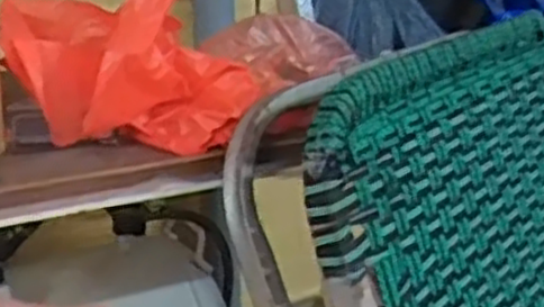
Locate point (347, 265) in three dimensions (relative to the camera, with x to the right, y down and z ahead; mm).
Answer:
(60, 89, 695)

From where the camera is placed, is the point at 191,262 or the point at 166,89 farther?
the point at 191,262

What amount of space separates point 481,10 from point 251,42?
2.931 feet

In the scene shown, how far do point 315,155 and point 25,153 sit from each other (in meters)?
0.287

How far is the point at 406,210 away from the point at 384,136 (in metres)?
0.070

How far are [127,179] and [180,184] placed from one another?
0.062 meters

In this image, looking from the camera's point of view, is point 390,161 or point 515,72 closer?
point 390,161

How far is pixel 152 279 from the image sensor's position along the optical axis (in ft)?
4.339

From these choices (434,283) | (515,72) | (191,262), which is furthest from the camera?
(191,262)

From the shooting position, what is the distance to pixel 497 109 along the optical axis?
3.162ft

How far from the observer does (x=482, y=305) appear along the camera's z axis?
86.6 centimetres

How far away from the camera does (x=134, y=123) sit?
2.725 ft

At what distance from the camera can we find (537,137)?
3.371 ft

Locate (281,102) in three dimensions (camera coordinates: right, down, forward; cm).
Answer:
(0.9, -4.9, 83.2)

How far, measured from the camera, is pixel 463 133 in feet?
2.909

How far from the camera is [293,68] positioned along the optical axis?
0.947 meters

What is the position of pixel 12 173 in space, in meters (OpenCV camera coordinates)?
(-0.245, 0.020, 0.792)

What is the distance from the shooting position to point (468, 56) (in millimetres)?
922

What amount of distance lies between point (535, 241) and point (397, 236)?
0.280 meters

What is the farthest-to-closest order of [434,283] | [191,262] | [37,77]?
[191,262]
[434,283]
[37,77]

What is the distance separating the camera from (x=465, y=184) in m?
0.877

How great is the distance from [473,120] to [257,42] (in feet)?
0.788

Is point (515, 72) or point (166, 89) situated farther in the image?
point (515, 72)
